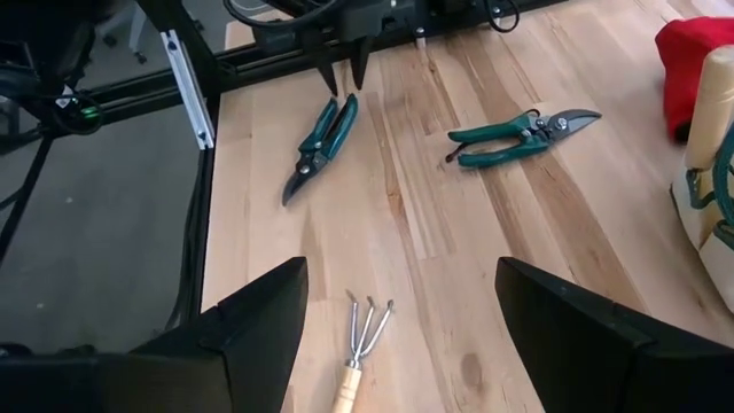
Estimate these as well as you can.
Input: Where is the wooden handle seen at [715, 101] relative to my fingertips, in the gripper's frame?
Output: right 7.2 inches, up 1.5 inches and forward 4.8 inches
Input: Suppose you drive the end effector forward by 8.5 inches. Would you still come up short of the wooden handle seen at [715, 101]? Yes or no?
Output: no
